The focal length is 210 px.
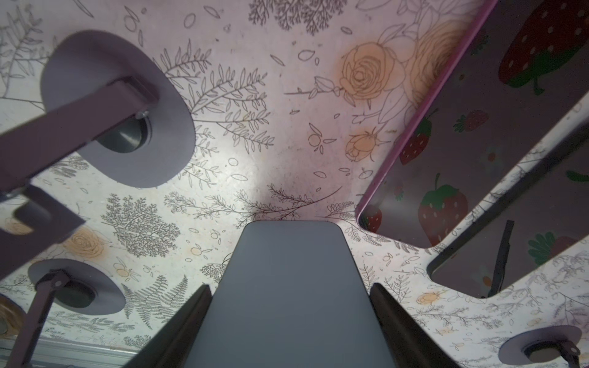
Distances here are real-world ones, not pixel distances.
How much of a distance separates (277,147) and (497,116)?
0.413 feet

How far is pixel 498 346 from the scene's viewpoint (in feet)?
0.810

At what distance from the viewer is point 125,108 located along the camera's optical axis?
10.5 cm

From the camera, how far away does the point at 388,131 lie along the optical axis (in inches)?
5.03

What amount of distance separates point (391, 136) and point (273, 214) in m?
0.097

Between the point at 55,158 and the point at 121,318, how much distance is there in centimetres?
23.7

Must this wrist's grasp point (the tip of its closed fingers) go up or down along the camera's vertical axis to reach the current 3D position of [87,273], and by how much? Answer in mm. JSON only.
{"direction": "down", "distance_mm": 31}

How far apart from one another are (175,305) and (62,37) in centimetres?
22.2

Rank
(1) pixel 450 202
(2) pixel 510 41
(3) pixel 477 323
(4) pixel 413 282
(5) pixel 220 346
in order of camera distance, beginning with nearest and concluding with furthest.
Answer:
(5) pixel 220 346 → (2) pixel 510 41 → (1) pixel 450 202 → (4) pixel 413 282 → (3) pixel 477 323

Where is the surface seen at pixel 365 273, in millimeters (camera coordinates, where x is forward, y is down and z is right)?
(190, 80, 69)

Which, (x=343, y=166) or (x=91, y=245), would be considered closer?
(x=343, y=166)

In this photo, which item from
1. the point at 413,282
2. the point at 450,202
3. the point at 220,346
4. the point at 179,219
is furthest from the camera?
the point at 413,282

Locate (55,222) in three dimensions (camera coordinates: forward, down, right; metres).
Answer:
(0.087, 0.017, -0.099)

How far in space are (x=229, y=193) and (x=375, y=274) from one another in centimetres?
14.9

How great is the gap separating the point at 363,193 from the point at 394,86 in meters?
0.067

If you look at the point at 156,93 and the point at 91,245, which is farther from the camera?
the point at 91,245

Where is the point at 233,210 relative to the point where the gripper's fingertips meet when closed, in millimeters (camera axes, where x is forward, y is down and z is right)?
(63, -29, -45)

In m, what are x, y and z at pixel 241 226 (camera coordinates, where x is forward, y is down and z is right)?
(0.166, 0.035, -0.040)

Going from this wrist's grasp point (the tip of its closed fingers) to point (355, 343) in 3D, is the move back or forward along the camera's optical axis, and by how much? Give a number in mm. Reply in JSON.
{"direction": "back", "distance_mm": 26}

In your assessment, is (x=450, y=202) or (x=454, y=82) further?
(x=450, y=202)

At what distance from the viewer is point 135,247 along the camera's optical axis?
179 mm

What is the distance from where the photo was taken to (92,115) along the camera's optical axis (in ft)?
0.307

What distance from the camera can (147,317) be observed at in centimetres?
23.0

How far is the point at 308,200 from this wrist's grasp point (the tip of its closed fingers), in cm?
6.9

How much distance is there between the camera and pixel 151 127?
129 mm

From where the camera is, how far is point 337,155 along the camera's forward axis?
0.135m

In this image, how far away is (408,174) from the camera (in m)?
0.133
